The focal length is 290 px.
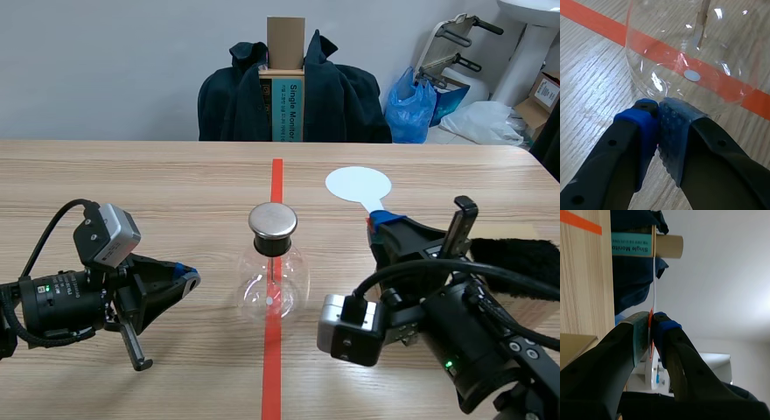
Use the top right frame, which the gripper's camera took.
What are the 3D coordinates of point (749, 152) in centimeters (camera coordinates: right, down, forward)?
(5.3, 3.0, 19.1)

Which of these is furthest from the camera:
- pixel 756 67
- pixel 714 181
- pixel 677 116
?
pixel 756 67

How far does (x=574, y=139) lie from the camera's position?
0.185 metres

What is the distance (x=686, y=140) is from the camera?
11.8 centimetres

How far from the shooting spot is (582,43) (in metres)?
0.227

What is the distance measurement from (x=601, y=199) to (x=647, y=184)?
10.2 cm

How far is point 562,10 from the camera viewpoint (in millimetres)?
246

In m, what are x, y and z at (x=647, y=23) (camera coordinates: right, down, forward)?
(-0.015, -0.068, 0.242)

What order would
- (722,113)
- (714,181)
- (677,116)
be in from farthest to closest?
(722,113) → (677,116) → (714,181)

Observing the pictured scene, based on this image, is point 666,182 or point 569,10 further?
point 569,10

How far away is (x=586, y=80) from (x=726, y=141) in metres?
0.134

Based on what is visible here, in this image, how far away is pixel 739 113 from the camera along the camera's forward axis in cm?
20.5

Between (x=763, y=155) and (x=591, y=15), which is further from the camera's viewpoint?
(x=591, y=15)

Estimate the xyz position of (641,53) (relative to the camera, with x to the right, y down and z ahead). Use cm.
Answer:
(-1.8, -4.0, 22.6)

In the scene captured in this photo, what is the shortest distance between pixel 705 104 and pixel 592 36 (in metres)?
0.106

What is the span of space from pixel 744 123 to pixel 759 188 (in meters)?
0.123

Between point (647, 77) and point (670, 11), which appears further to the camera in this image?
point (670, 11)

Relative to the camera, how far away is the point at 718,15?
0.255 meters

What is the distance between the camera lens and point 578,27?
23.6 cm

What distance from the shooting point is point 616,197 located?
8.9 centimetres

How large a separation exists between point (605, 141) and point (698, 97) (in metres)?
0.116

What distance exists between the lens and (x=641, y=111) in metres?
0.127
